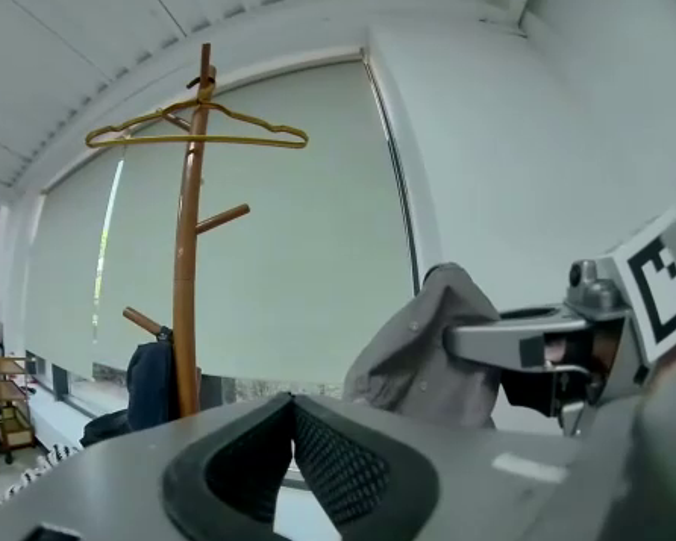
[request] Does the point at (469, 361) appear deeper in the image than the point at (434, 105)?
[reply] nope
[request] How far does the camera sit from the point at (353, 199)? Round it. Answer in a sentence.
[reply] It's roughly 92 cm from the lens.
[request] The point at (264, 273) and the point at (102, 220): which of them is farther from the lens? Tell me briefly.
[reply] Probably the point at (102, 220).
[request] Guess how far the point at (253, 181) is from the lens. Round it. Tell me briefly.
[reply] Maybe 97 cm.
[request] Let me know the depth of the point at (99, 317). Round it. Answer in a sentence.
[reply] The depth is 88 cm.
